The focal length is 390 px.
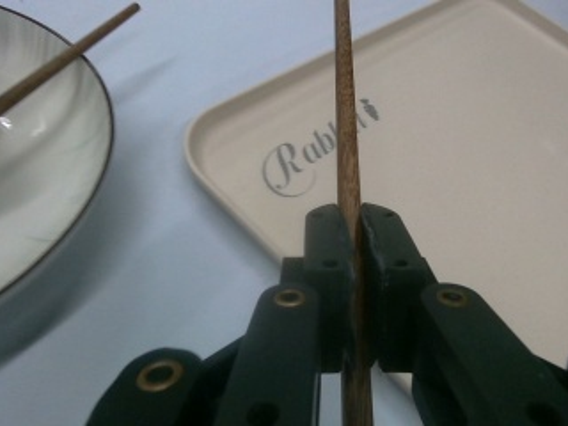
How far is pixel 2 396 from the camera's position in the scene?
0.135 m

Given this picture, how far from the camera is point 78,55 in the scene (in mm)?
184

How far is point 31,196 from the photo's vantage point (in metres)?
0.170

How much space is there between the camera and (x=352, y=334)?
0.273 ft

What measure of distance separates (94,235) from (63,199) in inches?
0.75

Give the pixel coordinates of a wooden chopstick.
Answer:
(345, 107)

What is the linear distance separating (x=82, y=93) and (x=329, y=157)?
0.414 feet

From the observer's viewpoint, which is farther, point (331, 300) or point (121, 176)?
point (121, 176)

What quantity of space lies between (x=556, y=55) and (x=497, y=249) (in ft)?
0.833

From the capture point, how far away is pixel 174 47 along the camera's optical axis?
24.5cm

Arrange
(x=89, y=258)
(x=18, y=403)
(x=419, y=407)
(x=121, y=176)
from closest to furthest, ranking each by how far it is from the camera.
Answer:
(x=419, y=407)
(x=18, y=403)
(x=89, y=258)
(x=121, y=176)

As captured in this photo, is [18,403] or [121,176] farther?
[121,176]

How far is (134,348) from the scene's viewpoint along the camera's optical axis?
0.492 feet

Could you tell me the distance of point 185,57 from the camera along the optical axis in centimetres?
24.2

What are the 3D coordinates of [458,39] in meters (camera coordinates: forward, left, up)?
(0.318, -0.150, 0.149)

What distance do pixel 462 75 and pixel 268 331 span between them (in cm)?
29.6

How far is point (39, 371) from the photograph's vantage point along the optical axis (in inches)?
5.54

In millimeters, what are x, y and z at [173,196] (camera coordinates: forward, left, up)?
(190, 53, 8)
